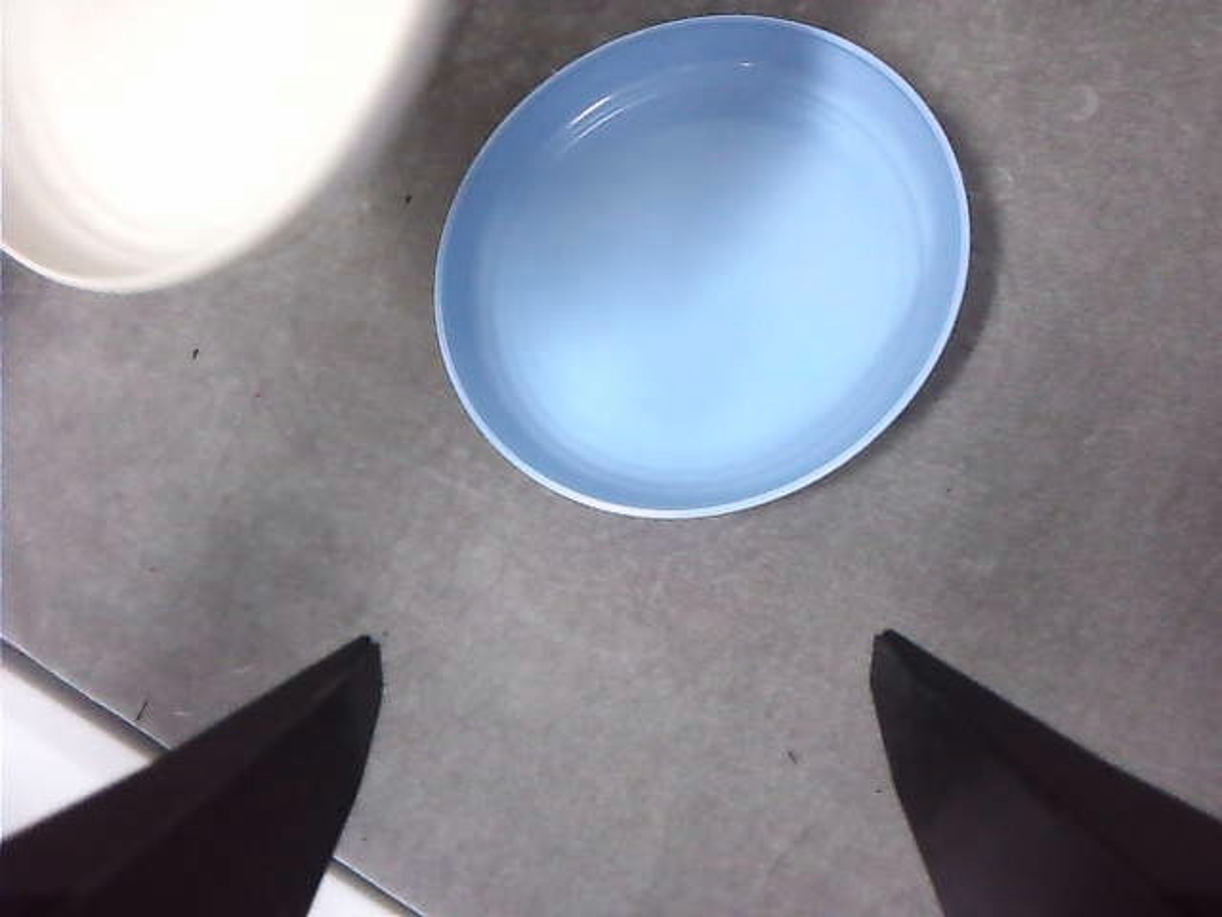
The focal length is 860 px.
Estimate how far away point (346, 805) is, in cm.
11.1
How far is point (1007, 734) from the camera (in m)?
0.09
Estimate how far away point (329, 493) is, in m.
0.36
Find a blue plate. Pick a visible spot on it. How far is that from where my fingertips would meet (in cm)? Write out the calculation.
Where the fingertips would meet: at (633, 662), depth ≈ 12.3 cm
Blue plate: at (701, 258), depth ≈ 34.1 cm
Ahead = object depth − fingertip depth = 34.1 − 12.3 = 21.8 cm
Right of the fingertips ≈ 2.9 cm
Down from the fingertips ≈ -10.8 cm
Distance = √(ahead² + right² + down²) = √(21.8² + 2.9² + (-10.8)²) = 24.5 cm
